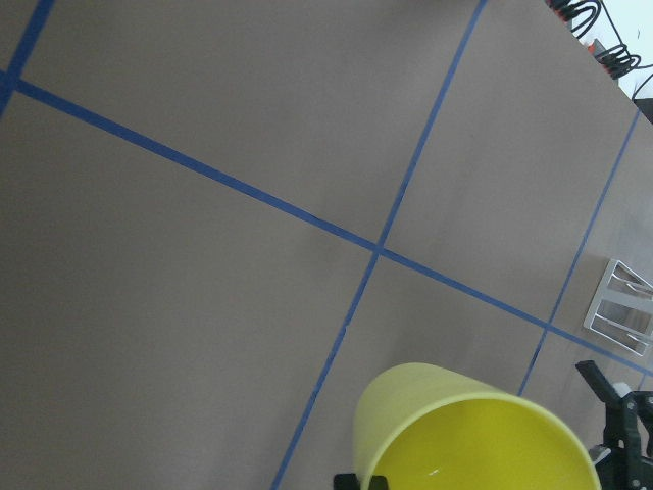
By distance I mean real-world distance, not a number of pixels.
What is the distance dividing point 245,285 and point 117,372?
0.147 m

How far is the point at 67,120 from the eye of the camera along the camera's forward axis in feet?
1.295

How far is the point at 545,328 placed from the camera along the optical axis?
0.787 m

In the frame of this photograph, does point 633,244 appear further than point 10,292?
Yes

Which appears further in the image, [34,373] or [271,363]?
[271,363]

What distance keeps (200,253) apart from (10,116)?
0.193m

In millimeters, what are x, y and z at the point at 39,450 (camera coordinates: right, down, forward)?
(-264, 186, 433)

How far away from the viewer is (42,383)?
0.423 metres

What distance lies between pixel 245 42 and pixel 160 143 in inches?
4.99

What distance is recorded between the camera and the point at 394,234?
0.590m

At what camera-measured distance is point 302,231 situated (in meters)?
0.524

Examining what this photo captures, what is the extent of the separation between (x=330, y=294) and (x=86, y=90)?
0.322 m

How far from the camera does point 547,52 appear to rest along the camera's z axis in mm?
660

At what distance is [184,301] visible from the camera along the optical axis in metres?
0.474

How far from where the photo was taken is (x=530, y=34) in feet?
2.090

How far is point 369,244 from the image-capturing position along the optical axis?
22.61 inches

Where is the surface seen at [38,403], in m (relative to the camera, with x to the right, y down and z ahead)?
(-0.260, 0.140, 0.425)

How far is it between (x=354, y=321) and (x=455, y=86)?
12.51 inches

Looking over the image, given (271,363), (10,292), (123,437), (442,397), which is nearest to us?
(442,397)

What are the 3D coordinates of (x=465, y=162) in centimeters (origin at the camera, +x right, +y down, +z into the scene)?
(18.3, -11.2, 62.6)

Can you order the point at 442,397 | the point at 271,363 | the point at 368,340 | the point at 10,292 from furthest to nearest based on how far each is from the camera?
1. the point at 368,340
2. the point at 271,363
3. the point at 10,292
4. the point at 442,397

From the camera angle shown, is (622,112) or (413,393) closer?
(413,393)
